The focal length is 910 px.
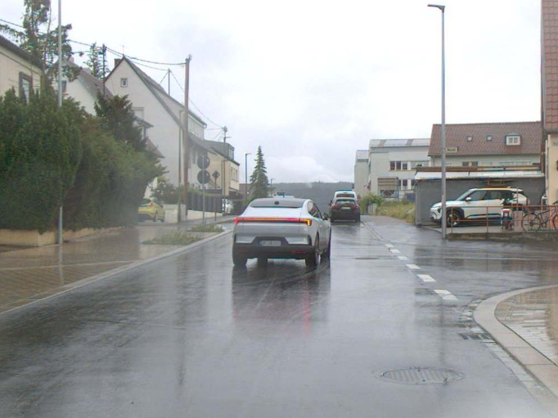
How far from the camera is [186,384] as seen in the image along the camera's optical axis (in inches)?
296

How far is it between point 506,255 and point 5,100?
19.4m

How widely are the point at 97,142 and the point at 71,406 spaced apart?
1012 inches

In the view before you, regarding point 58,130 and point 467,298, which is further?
point 58,130

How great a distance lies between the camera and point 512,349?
9269mm

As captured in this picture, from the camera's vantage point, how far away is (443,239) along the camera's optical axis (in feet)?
104

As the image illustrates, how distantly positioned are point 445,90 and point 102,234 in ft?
46.3

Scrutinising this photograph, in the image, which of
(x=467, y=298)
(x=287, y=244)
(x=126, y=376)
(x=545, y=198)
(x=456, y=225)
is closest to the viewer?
(x=126, y=376)

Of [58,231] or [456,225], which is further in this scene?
[456,225]

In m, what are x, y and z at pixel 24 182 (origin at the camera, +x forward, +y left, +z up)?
(27.84, 7.53, 0.77)

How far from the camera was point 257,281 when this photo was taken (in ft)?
67.6

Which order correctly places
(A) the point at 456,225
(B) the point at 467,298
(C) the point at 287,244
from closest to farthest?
(B) the point at 467,298
(C) the point at 287,244
(A) the point at 456,225

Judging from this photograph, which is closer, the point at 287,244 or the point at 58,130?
the point at 287,244

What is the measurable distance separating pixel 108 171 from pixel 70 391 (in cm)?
2575

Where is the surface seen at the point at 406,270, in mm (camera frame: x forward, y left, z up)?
(19967, -2840, -1300)

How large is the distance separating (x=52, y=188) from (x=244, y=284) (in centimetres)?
980

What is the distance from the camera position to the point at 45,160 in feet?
92.3

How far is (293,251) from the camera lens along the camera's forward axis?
20.4 metres

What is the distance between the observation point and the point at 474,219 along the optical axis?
3828 cm

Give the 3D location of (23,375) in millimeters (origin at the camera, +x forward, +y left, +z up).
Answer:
(27952, 7564, -4721)

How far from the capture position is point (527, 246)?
30998 mm

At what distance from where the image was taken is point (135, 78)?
256 ft

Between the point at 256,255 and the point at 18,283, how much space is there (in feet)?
33.7
